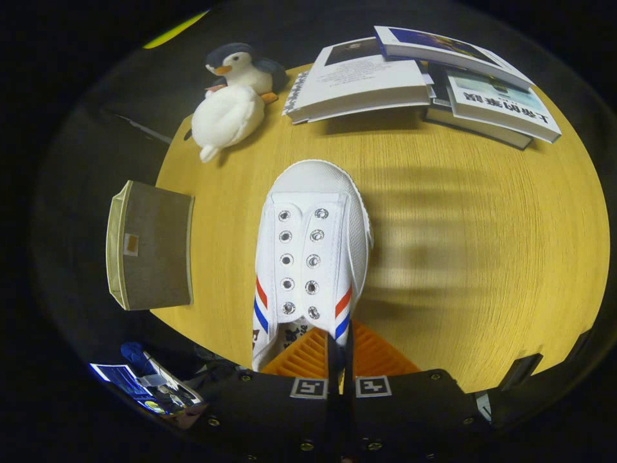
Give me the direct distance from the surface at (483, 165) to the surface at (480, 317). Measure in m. Measured in 3D, the distance from the surface at (483, 165) to the surface at (480, 317) is 0.224m.
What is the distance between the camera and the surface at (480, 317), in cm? The surface at (480, 317) lies at roughly 16.5cm from the camera.
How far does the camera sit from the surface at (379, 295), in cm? From the viewpoint of this photo, the surface at (379, 295) is 23.0cm away.
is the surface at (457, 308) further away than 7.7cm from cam Yes.
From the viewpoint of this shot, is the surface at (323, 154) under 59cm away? Yes.
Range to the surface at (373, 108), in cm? The estimated depth of the surface at (373, 108) from the camera is 20.5cm.
